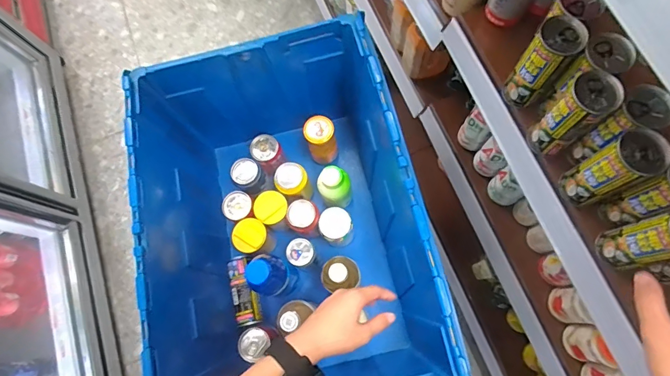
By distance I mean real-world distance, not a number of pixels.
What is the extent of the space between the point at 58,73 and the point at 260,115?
100.4 cm

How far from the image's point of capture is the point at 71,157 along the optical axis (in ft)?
4.32

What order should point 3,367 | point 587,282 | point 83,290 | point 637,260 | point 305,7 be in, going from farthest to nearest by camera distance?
point 305,7 > point 83,290 > point 3,367 > point 587,282 > point 637,260

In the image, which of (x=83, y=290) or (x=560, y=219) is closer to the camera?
(x=560, y=219)

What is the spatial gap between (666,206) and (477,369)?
85.0 cm

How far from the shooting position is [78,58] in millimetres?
1651

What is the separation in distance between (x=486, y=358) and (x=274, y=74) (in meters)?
0.93

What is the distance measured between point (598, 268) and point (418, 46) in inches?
21.27

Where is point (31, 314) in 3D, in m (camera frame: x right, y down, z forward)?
(-0.853, 0.356, 1.140)

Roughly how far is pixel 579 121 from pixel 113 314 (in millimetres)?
1378

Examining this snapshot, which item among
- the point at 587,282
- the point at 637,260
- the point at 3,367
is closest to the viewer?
the point at 637,260

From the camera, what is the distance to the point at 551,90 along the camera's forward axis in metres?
0.55

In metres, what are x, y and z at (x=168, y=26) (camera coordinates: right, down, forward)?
(-0.650, -0.629, 1.577)

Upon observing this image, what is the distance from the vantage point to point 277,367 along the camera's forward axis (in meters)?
0.42

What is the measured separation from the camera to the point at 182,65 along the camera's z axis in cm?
67.7

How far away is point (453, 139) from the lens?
906 mm

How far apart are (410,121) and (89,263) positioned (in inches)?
41.52

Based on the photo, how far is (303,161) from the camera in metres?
0.89

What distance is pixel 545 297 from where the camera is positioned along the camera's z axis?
0.79 m

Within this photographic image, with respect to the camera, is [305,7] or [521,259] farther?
[305,7]

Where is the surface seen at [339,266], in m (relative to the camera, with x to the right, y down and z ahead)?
(0.008, 0.128, 0.664)

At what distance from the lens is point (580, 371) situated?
0.74 metres

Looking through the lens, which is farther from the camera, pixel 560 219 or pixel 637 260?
pixel 560 219
